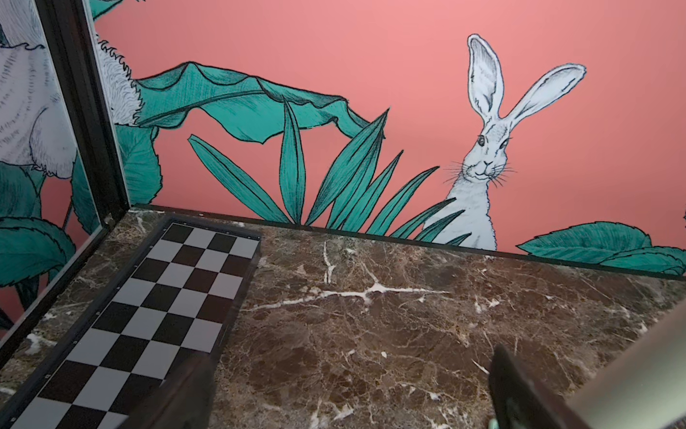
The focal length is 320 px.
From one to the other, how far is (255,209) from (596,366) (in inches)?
19.41

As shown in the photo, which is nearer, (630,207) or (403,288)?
(403,288)

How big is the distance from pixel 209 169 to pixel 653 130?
64.2 cm

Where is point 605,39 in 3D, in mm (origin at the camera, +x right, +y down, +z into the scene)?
(326, -203, 380)

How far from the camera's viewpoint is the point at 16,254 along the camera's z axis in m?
0.360

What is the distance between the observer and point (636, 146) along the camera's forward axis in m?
0.464

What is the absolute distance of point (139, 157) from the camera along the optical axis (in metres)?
0.461

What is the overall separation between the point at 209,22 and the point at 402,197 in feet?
1.119

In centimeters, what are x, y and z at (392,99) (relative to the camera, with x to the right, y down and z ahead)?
(6.5, -14.4, 41.8)

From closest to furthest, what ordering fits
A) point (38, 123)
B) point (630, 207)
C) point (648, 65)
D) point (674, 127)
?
point (38, 123) → point (648, 65) → point (674, 127) → point (630, 207)

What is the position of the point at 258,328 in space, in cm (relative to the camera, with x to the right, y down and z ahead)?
(-9.3, 11.4, 37.1)

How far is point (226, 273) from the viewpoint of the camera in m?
0.370

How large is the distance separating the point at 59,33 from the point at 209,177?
22.1 centimetres

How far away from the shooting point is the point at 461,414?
13.43 inches

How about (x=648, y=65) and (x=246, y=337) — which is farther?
(x=648, y=65)

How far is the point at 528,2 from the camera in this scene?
0.355 meters

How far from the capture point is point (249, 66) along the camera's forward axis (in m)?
0.390

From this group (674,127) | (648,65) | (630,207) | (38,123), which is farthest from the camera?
(630,207)

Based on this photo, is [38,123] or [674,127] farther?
[674,127]

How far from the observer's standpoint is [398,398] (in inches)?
13.47

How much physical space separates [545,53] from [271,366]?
46.8 centimetres

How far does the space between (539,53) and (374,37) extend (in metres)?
0.210

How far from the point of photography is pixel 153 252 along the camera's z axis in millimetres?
372
